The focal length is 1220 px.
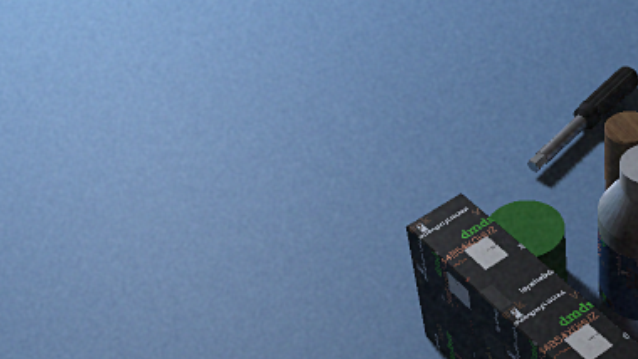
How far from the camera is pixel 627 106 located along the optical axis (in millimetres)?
818

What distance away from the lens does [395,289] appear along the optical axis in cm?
73.6

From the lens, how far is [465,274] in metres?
0.609

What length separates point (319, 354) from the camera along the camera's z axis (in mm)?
710

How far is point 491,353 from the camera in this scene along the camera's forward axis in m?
0.626
